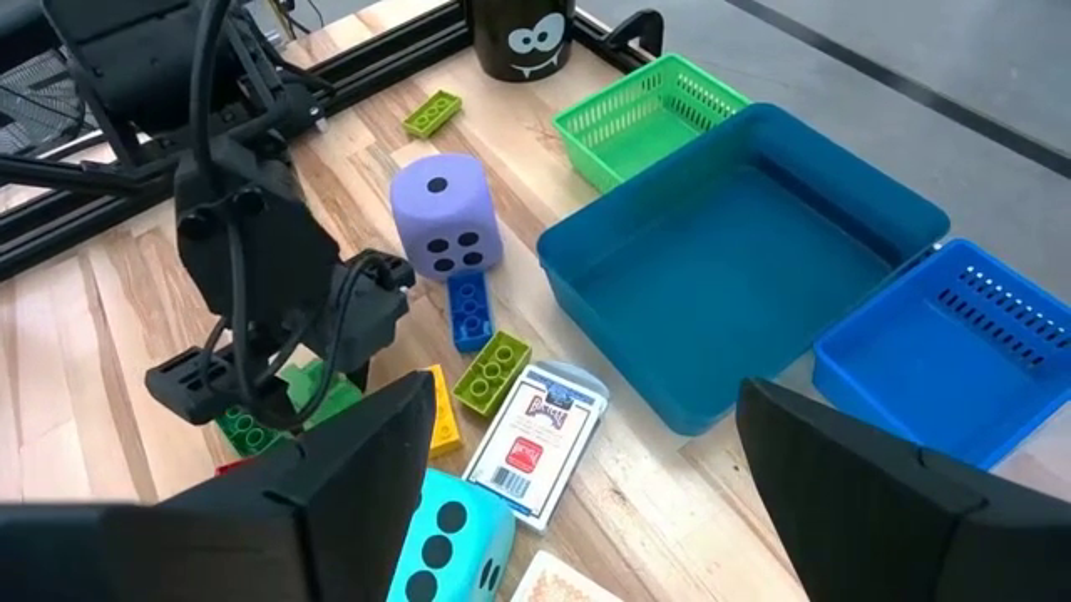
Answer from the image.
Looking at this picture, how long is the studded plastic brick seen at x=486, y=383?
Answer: In the real world, the longest dimension of the studded plastic brick seen at x=486, y=383 is about 63 millimeters.
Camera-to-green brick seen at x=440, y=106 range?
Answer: The green brick seen at x=440, y=106 sits 598 millimeters from the camera.
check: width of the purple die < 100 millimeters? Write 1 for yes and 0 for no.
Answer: 1
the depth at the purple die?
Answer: Relative to the camera, the purple die sits at a depth of 432 millimeters.
